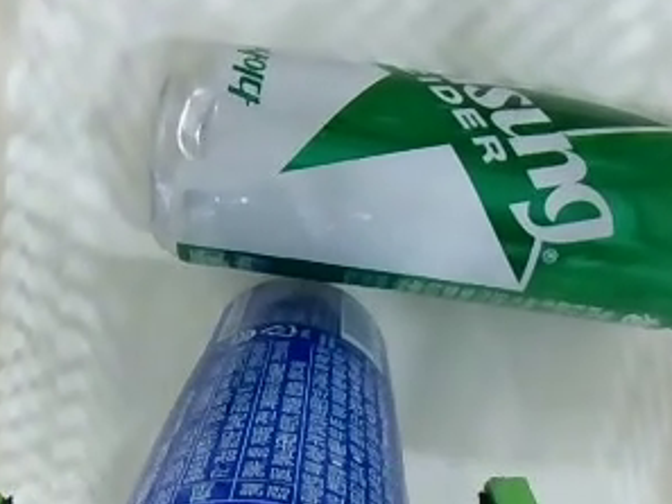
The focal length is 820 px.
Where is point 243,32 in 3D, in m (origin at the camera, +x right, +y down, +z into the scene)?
(-0.024, -0.058, 0.211)

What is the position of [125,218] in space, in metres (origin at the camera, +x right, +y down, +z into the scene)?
(-0.058, -0.010, 0.221)

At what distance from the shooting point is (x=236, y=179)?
171 millimetres

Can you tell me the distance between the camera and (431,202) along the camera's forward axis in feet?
0.562

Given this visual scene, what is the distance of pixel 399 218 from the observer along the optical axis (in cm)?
17.3

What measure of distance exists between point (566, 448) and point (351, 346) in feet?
0.323

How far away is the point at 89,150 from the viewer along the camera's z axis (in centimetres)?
21.7

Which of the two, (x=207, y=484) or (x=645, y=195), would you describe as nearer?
(x=207, y=484)

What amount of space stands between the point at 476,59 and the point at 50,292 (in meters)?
0.135

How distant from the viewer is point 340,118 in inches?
6.71

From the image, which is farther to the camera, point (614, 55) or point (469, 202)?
point (614, 55)

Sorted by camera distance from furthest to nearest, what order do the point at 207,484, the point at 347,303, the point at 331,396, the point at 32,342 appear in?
the point at 32,342, the point at 347,303, the point at 331,396, the point at 207,484

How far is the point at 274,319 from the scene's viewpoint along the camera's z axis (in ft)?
0.599

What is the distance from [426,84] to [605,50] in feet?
0.218

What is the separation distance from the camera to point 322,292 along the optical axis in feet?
0.678

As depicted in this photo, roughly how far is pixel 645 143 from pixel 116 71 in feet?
0.445

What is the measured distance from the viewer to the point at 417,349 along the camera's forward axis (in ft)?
0.763
